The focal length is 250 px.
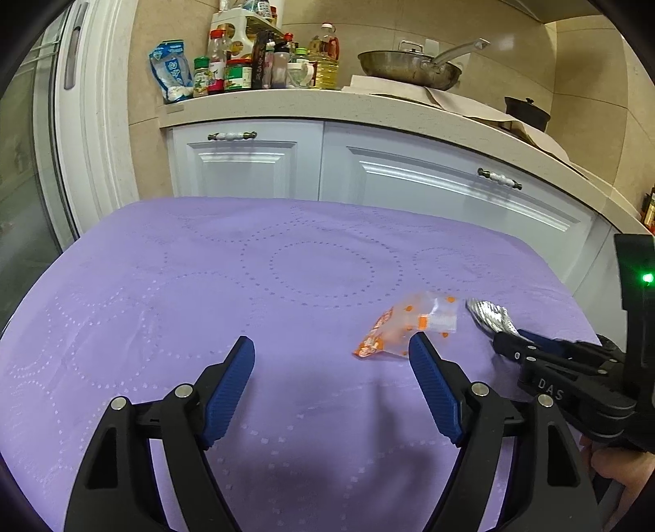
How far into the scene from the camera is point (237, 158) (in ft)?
1.630

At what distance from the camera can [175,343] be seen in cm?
15.5

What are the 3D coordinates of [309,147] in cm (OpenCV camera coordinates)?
(-4.5, -26.2, 46.9)

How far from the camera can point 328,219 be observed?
31.8 cm

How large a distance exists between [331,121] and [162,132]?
437mm

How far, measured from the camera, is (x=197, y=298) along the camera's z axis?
0.192 meters

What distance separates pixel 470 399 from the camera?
2.75 inches

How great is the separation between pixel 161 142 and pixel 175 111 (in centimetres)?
9.5

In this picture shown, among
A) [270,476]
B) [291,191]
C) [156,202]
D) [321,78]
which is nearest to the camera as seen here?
[270,476]

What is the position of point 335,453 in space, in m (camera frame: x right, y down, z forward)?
(0.002, 0.099, 0.114)

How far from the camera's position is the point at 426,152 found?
17.25 inches

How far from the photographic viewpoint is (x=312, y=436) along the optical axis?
0.121m

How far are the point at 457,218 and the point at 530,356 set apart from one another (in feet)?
1.513

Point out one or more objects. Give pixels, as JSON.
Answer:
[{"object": "orange-printed clear wrapper", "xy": [405, 327]}]

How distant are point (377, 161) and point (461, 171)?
0.182 m

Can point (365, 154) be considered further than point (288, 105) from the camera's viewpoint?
Yes

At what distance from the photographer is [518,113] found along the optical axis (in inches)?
19.93

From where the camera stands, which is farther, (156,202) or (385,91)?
(385,91)
